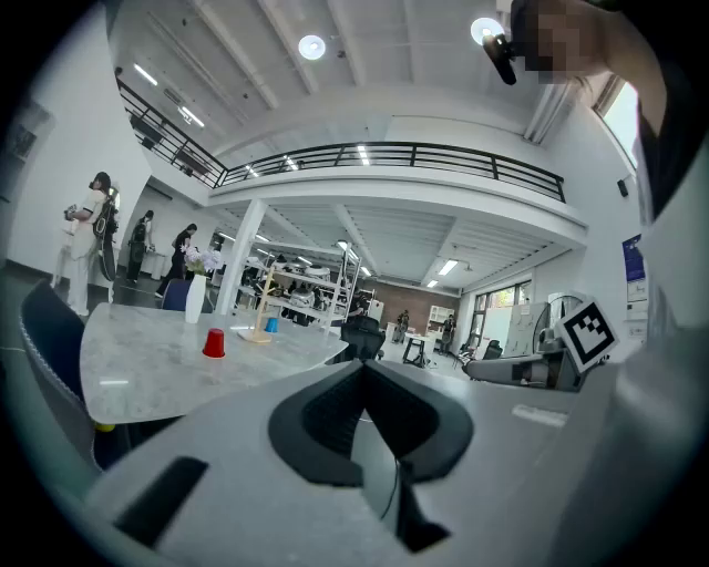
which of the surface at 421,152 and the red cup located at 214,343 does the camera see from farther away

the surface at 421,152

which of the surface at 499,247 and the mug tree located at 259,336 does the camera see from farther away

the surface at 499,247

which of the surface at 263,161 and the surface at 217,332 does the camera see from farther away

the surface at 263,161

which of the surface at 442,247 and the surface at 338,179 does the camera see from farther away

the surface at 442,247

